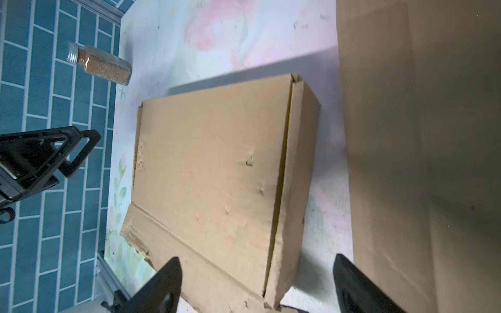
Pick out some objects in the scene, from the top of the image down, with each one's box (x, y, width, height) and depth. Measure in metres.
- brown cardboard box: [337, 0, 164, 313], 0.126 m
- glass spice jar: [67, 42, 65, 43], 0.418 m
- brown cardboard box: [121, 75, 199, 238], 0.168 m

